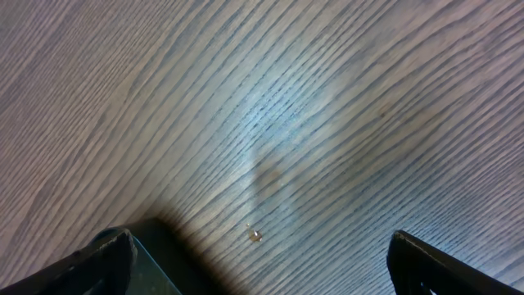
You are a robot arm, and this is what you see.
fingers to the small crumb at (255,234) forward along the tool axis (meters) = 0.089
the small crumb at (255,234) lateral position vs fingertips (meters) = 0.003 left
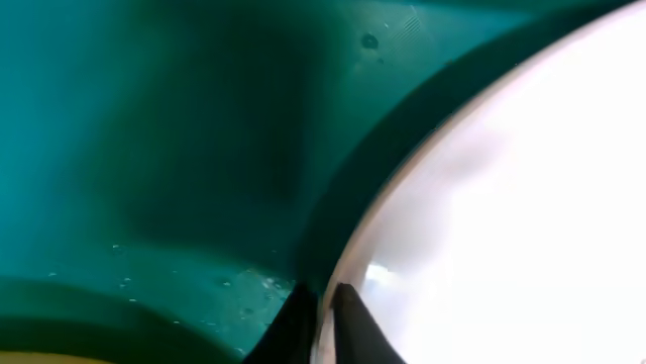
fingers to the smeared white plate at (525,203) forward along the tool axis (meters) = 0.011
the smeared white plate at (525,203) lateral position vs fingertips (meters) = 0.058 right
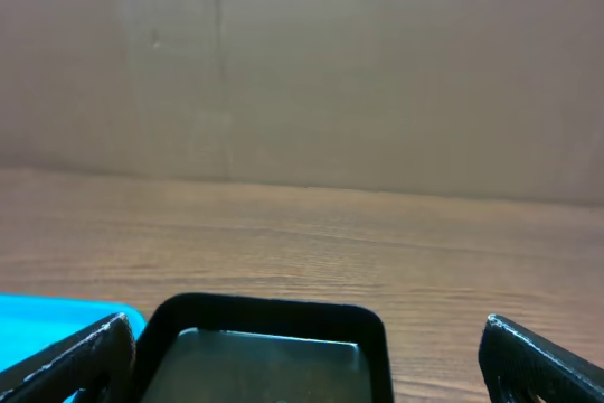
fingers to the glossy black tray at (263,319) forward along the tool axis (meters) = 0.172
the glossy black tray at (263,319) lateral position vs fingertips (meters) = 0.037 left
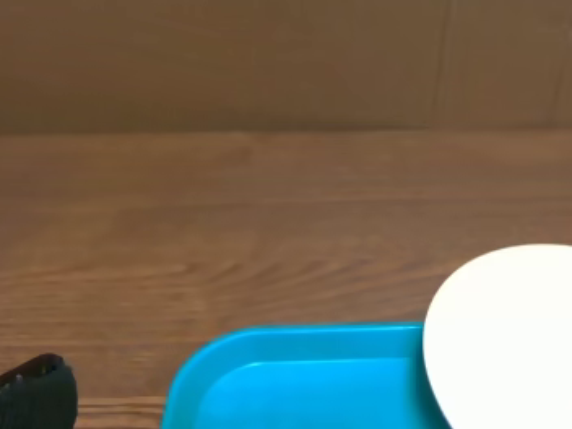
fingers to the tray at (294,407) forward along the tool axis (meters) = 0.135
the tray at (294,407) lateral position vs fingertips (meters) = 0.017 left
